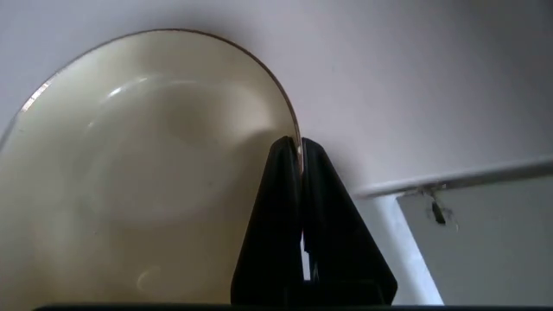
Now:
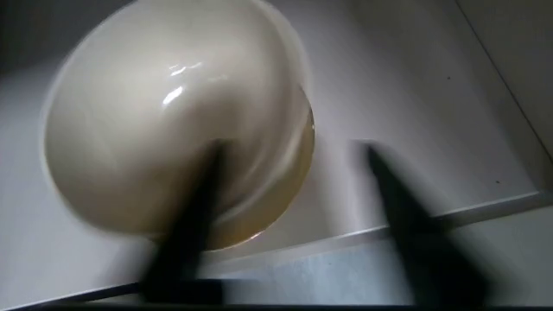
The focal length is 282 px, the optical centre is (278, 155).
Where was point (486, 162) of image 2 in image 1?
[532, 108]
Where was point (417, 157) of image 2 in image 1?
[448, 98]
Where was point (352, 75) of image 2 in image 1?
out of view
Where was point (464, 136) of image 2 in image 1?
[508, 74]
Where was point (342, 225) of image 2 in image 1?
[349, 177]
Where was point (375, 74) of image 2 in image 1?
out of view
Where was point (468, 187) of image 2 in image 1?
[508, 138]
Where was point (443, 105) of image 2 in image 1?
[486, 34]
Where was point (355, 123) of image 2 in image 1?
[372, 50]
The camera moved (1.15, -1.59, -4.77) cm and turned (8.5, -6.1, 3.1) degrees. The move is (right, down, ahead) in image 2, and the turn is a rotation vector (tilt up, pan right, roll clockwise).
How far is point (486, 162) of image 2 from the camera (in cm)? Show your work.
Same point in image 1: (532, 108)
Lens distortion: small
Without the rotation = (532, 108) rotated by (-8.5, 6.1, -3.1) degrees = (585, 132)
Disparity in x = 585 - 486 = 99 px
Pixels from centre = 585 - 278 = 307 px
Depth = (focal length * move right - pixels from centre * move ahead) / disparity = (282 * 1.15 - 307 * (-4.77)) / 99 = (324.3 - (-1464.39)) / 99 = 1788.69 / 99 = 18.1 cm
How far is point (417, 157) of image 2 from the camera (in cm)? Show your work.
Same point in image 1: (448, 98)
Lens distortion: small
Without the rotation = (448, 98) rotated by (-8.5, 6.1, -3.1) degrees = (485, 128)
Disparity in x = 485 - 417 = 68 px
Pixels from centre = 485 - 278 = 207 px
Depth = (focal length * move right - pixels from centre * move ahead) / disparity = (282 * 1.15 - 207 * (-4.77)) / 68 = (324.3 - (-987.39)) / 68 = 1311.69 / 68 = 19.3 cm
